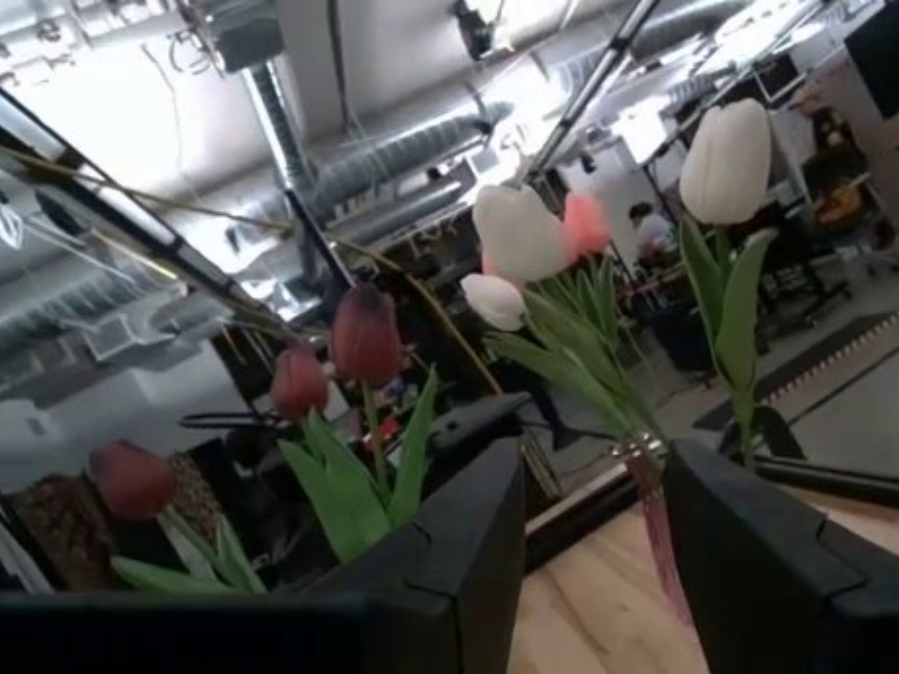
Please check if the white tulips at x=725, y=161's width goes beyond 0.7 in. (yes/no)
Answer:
Yes
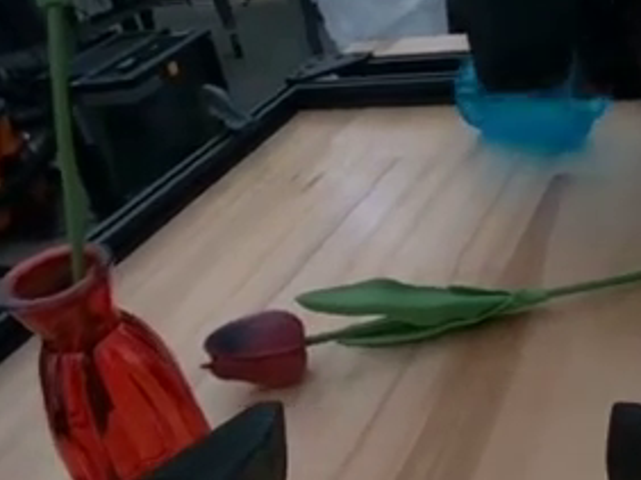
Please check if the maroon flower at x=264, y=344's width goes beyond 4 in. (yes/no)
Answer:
No
